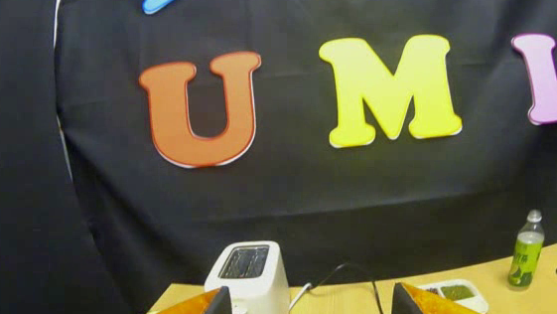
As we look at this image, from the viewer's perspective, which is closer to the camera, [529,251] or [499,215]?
[529,251]

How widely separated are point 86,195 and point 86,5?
0.62 m

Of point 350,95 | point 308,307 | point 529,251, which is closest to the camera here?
point 529,251

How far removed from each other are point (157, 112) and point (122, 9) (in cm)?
36.1

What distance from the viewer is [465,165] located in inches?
27.22

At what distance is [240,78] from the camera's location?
728mm

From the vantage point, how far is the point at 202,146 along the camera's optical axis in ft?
2.48

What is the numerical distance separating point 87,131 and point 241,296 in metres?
0.64

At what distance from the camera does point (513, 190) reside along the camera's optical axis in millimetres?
679

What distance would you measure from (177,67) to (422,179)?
0.68 metres

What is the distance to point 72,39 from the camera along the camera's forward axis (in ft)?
2.35

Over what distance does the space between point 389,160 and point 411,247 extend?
10.71 inches

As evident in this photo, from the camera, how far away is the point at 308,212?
0.75 m

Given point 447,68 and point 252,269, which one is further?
point 447,68

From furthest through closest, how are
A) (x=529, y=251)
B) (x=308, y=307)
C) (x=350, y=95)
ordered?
(x=350, y=95) → (x=308, y=307) → (x=529, y=251)

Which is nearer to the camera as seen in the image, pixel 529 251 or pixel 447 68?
pixel 529 251

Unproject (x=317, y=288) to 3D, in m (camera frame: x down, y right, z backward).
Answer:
(0.348, 0.083, -0.678)

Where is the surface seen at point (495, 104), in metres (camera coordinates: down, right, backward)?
(-0.152, 0.544, -0.655)

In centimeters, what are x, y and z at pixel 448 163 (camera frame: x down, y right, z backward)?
(1.8, 41.3, -69.7)

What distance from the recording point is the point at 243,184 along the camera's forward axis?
757 millimetres

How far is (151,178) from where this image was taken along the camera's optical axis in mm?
772

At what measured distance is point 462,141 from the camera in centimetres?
68.4

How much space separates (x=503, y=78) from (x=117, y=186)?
1057 millimetres
